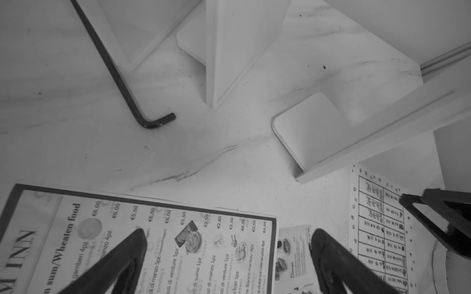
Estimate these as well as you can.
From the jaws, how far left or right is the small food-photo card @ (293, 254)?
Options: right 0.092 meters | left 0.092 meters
right 0.092 meters
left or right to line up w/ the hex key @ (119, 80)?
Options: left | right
left
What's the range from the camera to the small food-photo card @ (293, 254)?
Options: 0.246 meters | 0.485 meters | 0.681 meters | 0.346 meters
0.246 meters
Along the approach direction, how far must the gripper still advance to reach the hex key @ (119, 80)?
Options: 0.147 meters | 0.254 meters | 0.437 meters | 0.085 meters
0.147 meters
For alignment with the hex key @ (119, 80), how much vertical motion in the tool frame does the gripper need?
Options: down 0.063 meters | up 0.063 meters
up 0.063 meters
